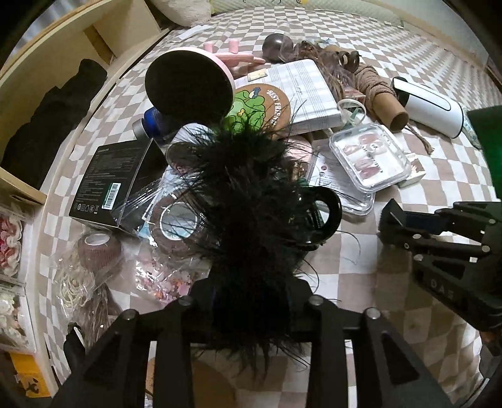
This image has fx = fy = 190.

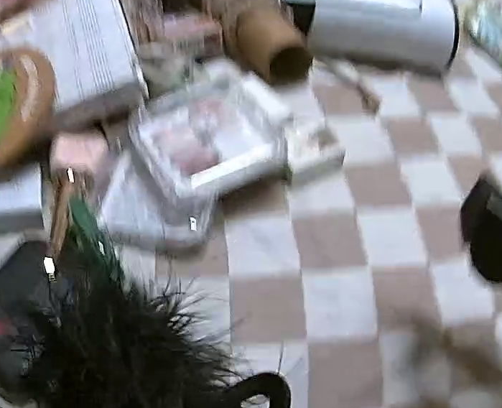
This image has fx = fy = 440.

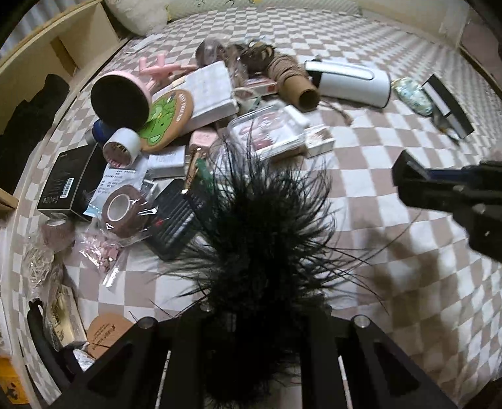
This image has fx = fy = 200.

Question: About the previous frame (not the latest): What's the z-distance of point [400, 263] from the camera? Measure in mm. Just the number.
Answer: 241

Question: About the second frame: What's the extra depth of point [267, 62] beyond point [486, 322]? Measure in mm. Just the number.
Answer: 64

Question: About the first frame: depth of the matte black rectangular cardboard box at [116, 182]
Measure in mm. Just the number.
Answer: 157

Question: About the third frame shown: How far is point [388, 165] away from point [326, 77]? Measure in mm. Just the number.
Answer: 152

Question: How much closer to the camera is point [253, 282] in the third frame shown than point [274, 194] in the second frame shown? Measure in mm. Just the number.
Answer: 186

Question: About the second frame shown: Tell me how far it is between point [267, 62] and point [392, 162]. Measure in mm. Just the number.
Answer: 103

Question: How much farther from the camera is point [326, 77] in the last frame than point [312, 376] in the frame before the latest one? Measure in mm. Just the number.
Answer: 34

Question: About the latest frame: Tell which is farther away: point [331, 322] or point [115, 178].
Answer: point [115, 178]

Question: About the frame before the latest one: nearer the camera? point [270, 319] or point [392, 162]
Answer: point [270, 319]

